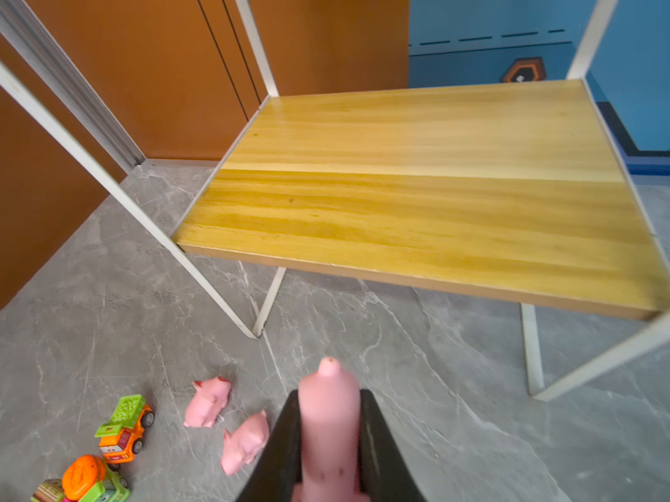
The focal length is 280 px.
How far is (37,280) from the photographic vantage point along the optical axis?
0.45 m

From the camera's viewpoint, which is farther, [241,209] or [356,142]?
[356,142]

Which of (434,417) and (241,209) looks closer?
(241,209)

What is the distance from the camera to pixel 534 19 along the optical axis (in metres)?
0.30

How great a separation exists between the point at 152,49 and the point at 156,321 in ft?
1.30

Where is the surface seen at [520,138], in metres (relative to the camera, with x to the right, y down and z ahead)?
(0.133, -0.076, 0.203)

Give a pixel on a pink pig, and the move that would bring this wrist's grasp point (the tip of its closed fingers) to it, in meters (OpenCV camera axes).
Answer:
(330, 434), offset (0.001, 0.000, -0.016)

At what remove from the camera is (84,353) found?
14.13 inches

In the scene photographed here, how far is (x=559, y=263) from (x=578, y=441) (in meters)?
0.18

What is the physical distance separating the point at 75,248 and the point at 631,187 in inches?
27.35

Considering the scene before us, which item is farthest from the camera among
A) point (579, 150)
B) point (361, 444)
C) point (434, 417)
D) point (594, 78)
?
point (594, 78)

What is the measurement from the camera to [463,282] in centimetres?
15.1

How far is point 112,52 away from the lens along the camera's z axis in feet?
1.50

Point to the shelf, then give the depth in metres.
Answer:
(416,195), 0.189 metres

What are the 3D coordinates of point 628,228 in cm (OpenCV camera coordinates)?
(15.4, -1.1, 15.1)

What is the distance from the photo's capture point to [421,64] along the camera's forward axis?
356mm

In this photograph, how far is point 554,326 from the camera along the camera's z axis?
283 millimetres

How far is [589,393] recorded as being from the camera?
0.818 feet

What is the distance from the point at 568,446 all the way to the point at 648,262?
17.2 cm
